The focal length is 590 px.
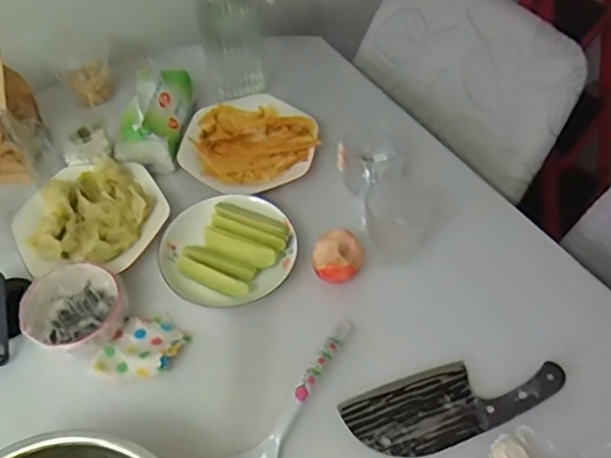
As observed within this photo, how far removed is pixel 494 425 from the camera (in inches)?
25.58

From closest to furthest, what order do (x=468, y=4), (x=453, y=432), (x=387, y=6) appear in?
1. (x=453, y=432)
2. (x=468, y=4)
3. (x=387, y=6)

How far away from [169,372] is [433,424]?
0.310m

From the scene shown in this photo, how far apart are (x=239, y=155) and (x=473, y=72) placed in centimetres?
41.6

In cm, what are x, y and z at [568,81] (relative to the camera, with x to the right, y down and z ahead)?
(38.0, -21.3, 86.4)

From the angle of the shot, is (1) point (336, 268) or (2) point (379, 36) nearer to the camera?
(1) point (336, 268)

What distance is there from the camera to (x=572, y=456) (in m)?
0.638

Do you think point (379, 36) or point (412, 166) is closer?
point (412, 166)

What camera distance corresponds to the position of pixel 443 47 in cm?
103.0

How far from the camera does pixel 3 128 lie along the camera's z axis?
2.838ft

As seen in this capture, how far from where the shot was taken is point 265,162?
89.9 cm

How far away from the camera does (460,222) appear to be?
0.809 metres

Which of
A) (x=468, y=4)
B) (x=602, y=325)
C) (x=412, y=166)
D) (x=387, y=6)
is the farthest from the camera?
(x=387, y=6)

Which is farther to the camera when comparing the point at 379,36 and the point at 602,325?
the point at 379,36

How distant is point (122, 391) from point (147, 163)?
375 millimetres

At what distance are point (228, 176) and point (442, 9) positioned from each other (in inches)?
18.64

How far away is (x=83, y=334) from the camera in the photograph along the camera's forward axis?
704 mm

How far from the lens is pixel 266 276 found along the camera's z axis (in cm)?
77.5

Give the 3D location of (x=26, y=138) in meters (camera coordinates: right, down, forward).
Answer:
(-0.419, -0.136, 0.888)

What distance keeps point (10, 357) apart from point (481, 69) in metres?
0.814

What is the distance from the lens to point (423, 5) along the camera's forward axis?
1.040m

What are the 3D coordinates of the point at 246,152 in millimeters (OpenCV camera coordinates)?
(-91, -117, 904)

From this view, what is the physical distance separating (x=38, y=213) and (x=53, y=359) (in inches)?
9.35
